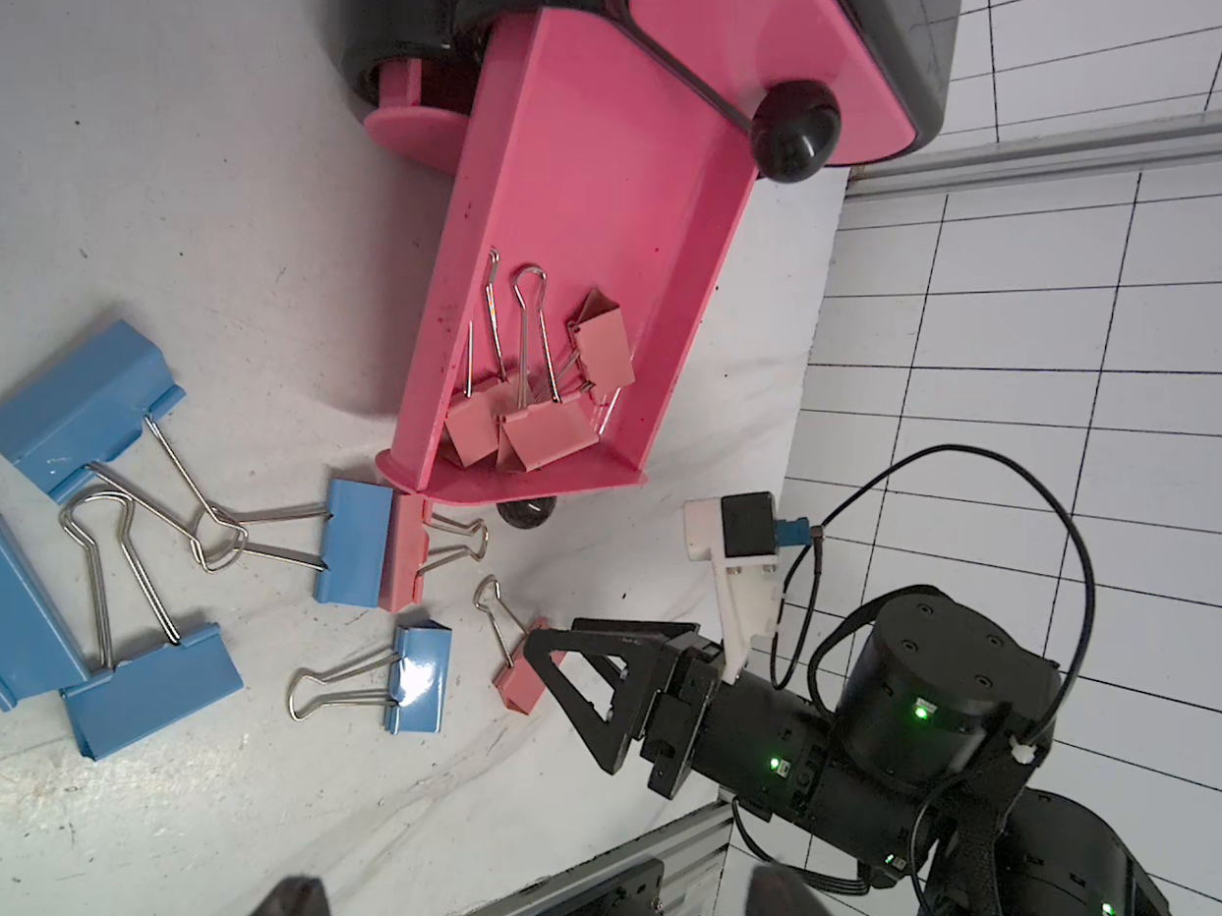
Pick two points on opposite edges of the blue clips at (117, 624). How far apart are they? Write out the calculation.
Real size ≈ 7.6 cm
Edges: (62, 511), (167, 725)
Size in pixels = √((167 - 62)² + (725 - 511)²) = 238 px
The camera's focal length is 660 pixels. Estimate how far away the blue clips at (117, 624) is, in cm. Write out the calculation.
Depth = focal length · real size / size in pixels = 660 · 7.6 / 238 = 21.1 cm
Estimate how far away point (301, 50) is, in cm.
24.8
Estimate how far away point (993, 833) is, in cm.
26.1
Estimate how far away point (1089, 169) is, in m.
0.680
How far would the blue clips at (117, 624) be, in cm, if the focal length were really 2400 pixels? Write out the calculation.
Depth = focal length · real size / size in pixels = 2400 · 7.6 / 238 = 76.6 cm
